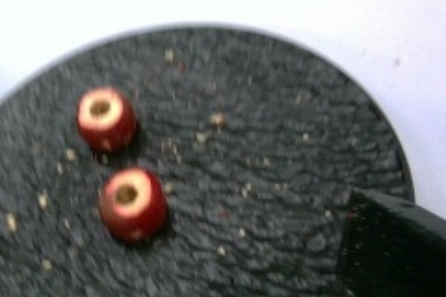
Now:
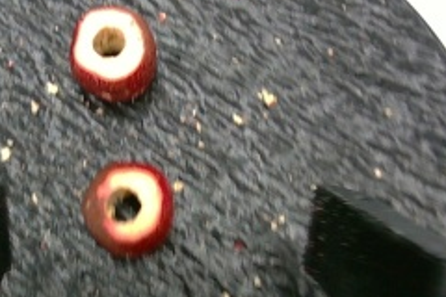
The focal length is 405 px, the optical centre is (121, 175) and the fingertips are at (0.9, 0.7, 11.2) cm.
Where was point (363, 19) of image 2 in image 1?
[263, 59]
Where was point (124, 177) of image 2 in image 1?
[123, 177]
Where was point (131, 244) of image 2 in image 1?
[135, 217]
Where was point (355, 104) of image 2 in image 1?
[277, 105]
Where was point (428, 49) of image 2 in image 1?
[310, 59]
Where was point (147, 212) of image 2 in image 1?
[143, 193]
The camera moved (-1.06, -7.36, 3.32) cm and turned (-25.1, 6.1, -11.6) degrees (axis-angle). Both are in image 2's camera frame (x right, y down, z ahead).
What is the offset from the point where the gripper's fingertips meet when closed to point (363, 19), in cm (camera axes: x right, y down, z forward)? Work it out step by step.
Match in image 1: (263, 59)
Lens distortion: small
Without the rotation = (263, 59) rotated by (25.1, -6.1, 11.6) degrees = (289, -128)
Parallax in y = -128 − 19 = -147 px
Pixels from centre = -128 − 175 = -303 px
Depth = (focal length × move down − pixels from centre × move ahead) / parallax = (405 × (-7.36) − (-303) × 3.32) / (-147) = (-2980.8 − (-1005.96)) / (-147) = -1974.84 / (-147) = 13.4 cm
Right of the camera = (x − centre x) × depth / focal length = (363 − 121) × 13.4 / 405 = 8.0 cm
Down from the camera = (y − centre y) × depth / focal length = (19 − 175) × 13.4 / 405 = -5.2 cm
Offset = (right, down, depth) − fingertips = (8.0, -5.2, 13.4) − (0.9, 0.7, 11.2) = (7.1, -5.9, 2.2) cm
Between the fingers? no
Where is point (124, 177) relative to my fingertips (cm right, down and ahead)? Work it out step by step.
Match in image 1: (123, 177)
Lens distortion: small
Without the rotation = (123, 177) rotated by (25.1, -6.1, 11.6) degrees = (96, -16)
Parallax in y = -16 − 177 = -193 px
Pixels from centre = -16 − 175 = -191 px
Depth = (focal length × move down − pixels from centre × move ahead) / parallax = (405 × (-7.36) − (-191) × 3.32) / (-193) = (-2980.8 − (-634.12)) / (-193) = -2346.68 / (-193) = 12.2 cm
Right of the camera = (x − centre x) × depth / focal length = (124 − 121) × 12.2 / 405 = 0.1 cm
Down from the camera = (y − centre y) × depth / focal length = (177 − 175) × 12.2 / 405 = 0.1 cm
Offset = (right, down, depth) − fingertips = (0.1, 0.1, 12.2) − (0.9, 0.7, 11.2) = (-0.8, -0.6, 1.0) cm
Between the fingers? maybe
